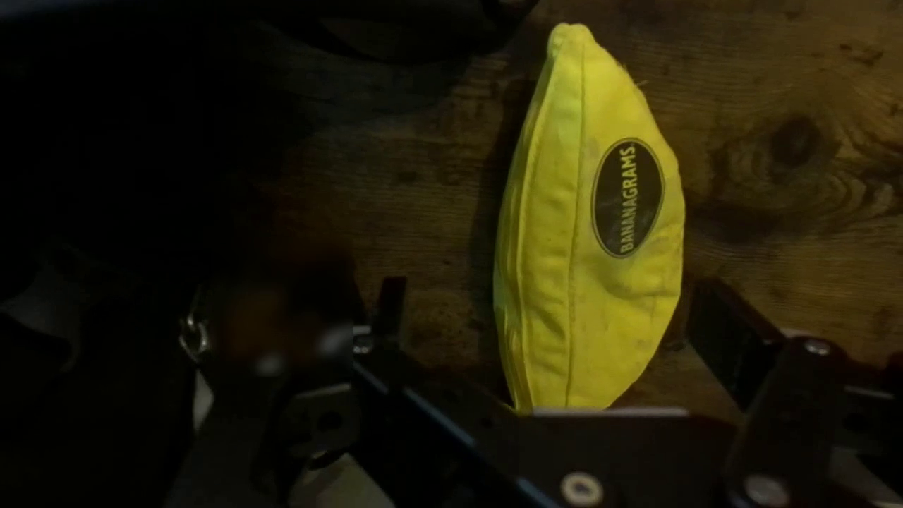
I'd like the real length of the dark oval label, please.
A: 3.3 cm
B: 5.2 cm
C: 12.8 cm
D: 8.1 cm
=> B
